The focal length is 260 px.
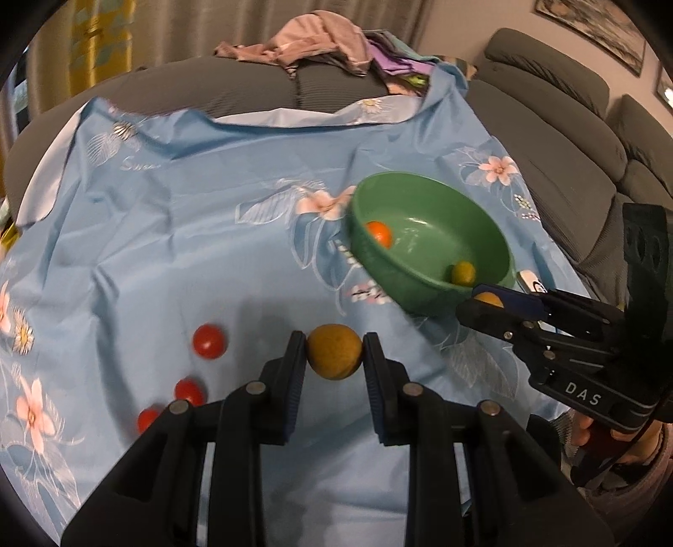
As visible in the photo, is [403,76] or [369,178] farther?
[403,76]

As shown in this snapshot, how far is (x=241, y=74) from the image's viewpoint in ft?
1.364

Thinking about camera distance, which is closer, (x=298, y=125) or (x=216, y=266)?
(x=216, y=266)

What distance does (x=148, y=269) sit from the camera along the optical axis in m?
0.241

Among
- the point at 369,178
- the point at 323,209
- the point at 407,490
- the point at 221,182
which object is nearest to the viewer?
the point at 407,490

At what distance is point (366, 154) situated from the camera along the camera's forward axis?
1.570 feet

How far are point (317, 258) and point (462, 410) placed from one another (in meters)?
0.250

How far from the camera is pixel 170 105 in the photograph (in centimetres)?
34.5

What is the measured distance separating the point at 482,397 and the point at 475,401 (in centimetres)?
1.2

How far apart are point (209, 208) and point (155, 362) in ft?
0.679

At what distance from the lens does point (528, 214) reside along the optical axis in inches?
20.00

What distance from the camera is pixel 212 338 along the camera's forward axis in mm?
199

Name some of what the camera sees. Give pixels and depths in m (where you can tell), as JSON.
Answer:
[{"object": "couch", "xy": [560, 139]}, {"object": "blue floral cloth", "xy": [189, 236], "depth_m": 0.264}]

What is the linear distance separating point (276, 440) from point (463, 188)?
2.150 ft

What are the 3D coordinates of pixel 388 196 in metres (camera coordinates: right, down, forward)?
(0.071, -0.110, 0.347)

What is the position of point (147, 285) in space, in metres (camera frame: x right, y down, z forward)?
(-0.217, 0.011, 0.236)

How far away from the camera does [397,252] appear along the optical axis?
1.110 feet

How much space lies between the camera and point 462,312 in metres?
0.144
